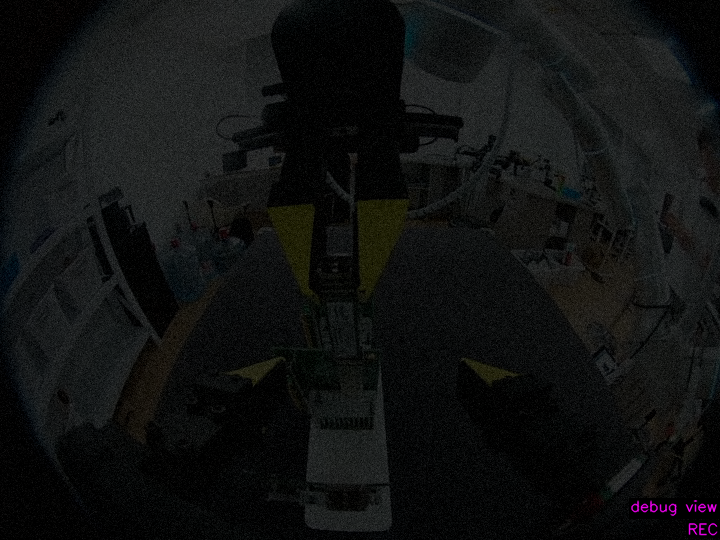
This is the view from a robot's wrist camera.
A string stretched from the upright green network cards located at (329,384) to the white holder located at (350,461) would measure 11.2 centimeters.
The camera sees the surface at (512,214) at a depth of 167.8 centimeters.
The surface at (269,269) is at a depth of 46.9 centimeters.
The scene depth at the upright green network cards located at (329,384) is 14.9 centimeters.
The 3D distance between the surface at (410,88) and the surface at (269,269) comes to 287.0 centimeters.
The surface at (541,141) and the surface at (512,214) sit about 192.2 centimeters from each other.
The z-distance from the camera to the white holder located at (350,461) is 17.8 centimeters.
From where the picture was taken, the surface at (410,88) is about 215.5 centimeters away.
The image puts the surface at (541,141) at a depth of 227.2 centimeters.
